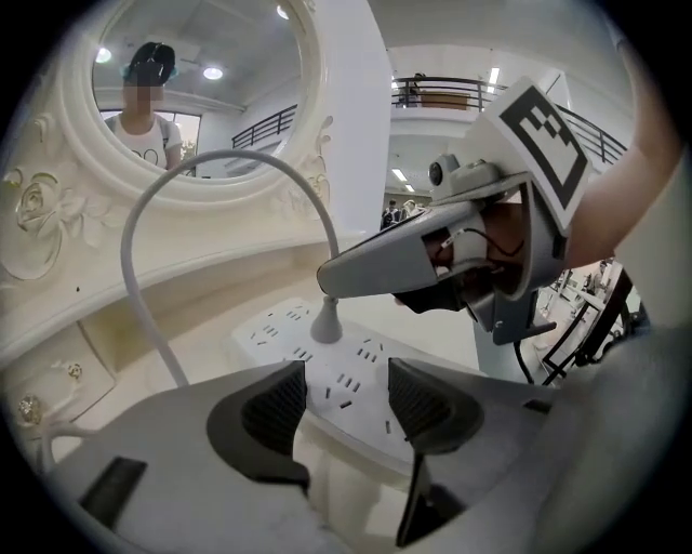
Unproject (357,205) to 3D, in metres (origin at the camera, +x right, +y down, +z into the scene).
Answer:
(0.045, -0.316, 0.685)

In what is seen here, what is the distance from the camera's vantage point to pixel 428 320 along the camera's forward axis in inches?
8.94

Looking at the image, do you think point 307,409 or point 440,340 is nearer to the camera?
point 307,409

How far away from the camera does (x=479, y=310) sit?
0.289 feet

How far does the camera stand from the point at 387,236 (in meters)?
0.083

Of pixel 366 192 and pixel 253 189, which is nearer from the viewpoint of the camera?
pixel 253 189

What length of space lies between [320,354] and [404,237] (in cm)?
9.6

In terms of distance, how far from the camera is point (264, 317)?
132mm

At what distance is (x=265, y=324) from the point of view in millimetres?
127

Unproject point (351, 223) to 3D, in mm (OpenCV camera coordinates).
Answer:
(20, -225, 671)

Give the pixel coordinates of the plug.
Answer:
[329,320]

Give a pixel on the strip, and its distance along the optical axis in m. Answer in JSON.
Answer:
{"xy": [350, 372], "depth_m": 0.103}

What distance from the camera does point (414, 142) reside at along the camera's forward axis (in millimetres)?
2485

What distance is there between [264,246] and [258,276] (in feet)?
0.446

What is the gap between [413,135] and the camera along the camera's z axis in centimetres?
225.0

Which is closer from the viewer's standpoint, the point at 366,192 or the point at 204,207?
the point at 204,207

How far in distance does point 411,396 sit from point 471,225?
90 millimetres

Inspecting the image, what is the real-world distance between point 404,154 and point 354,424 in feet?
14.763

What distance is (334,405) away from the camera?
86 millimetres
